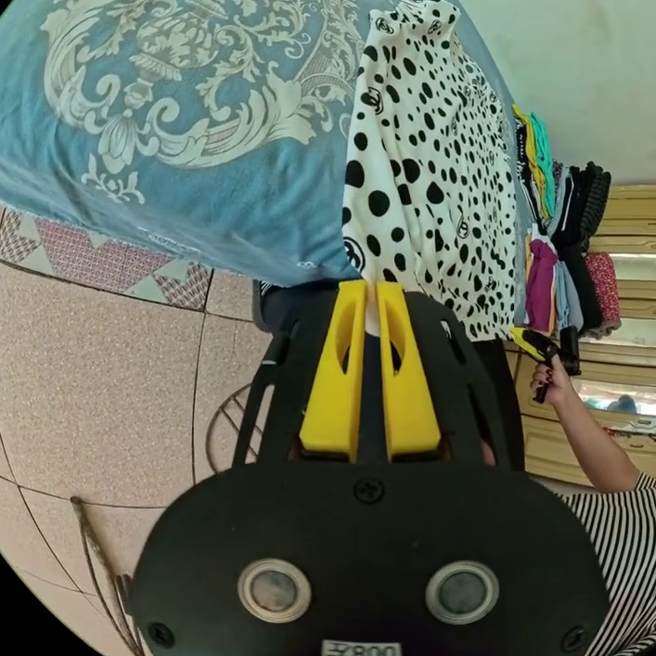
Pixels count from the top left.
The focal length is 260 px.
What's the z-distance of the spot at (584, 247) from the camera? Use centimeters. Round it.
102 centimeters
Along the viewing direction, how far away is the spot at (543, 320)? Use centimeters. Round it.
95 centimeters
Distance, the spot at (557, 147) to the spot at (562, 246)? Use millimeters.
705 millimeters
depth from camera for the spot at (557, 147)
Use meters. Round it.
0.96 meters
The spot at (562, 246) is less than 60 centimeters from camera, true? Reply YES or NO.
NO
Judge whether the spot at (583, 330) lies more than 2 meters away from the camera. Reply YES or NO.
NO
